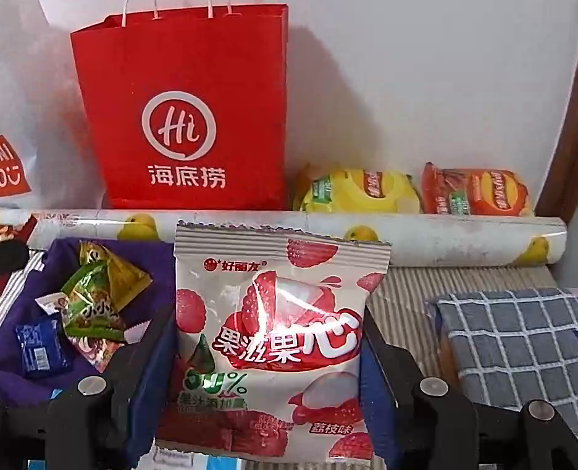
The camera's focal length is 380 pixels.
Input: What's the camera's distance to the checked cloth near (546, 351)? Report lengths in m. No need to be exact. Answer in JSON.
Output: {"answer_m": 0.32}
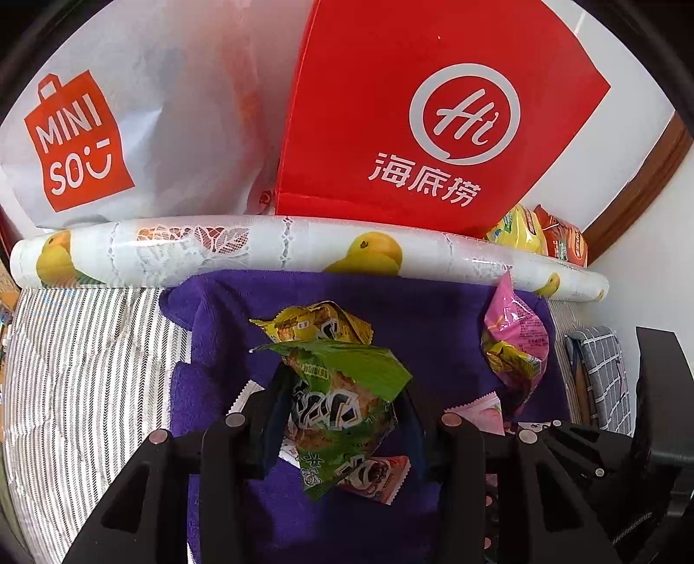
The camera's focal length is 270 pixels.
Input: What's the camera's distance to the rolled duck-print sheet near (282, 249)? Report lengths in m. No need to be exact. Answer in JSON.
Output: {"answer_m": 0.16}
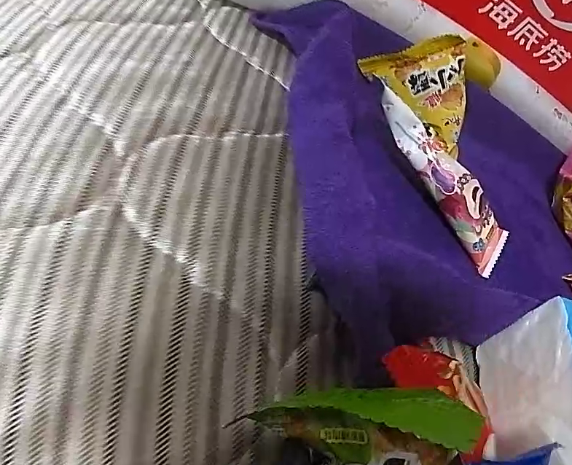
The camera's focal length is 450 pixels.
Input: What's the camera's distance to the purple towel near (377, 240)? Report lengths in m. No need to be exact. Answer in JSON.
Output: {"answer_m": 0.15}
